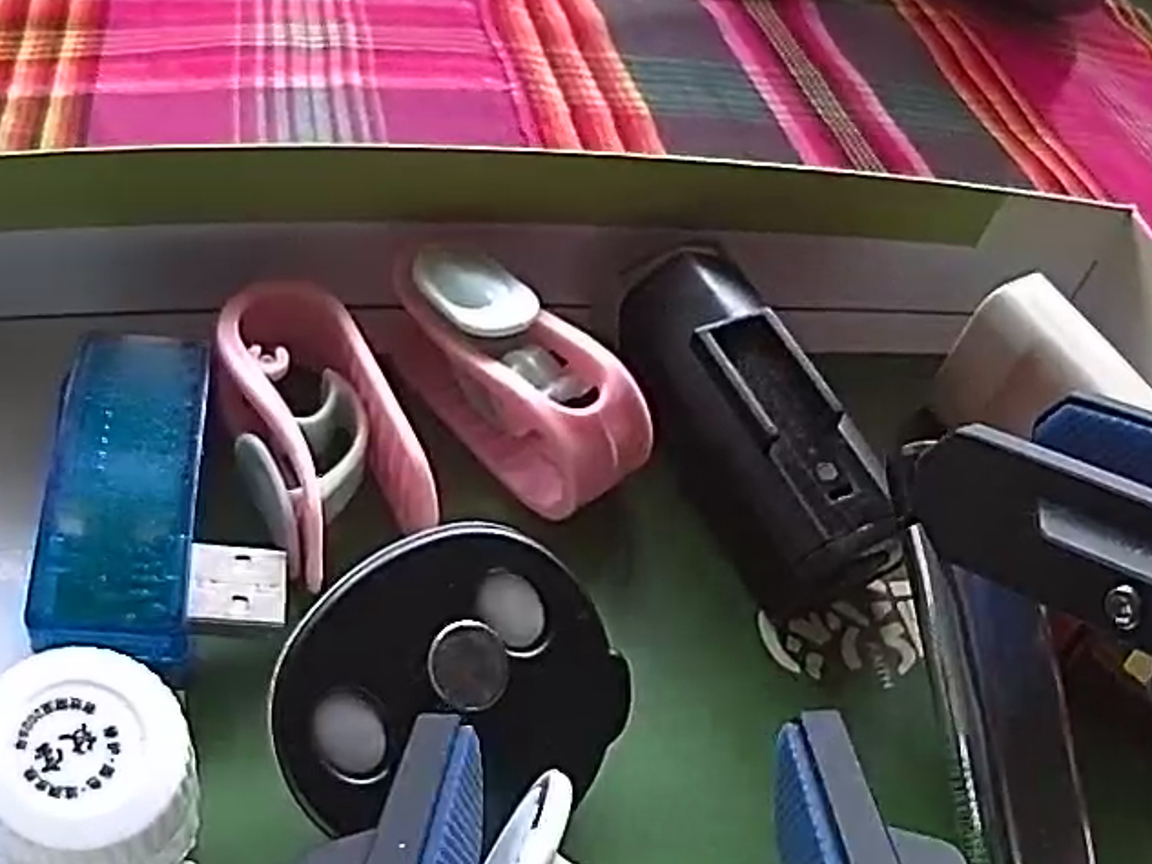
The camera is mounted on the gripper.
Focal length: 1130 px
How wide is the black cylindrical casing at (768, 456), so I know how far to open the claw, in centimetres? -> 2.9
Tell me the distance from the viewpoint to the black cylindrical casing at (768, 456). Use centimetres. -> 17.2
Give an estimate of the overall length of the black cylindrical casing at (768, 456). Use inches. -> 2.5
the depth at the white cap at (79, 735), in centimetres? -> 11.6
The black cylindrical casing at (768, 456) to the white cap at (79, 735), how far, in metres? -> 0.107
